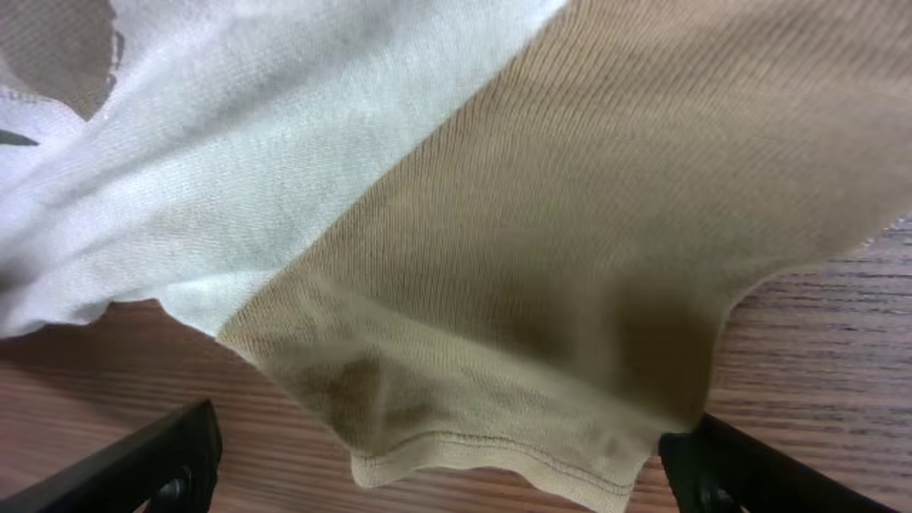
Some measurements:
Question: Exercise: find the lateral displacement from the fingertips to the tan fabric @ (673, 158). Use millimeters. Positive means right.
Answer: 31

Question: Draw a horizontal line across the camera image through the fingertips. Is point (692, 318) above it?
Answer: yes

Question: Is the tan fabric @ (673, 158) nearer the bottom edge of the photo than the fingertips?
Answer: no

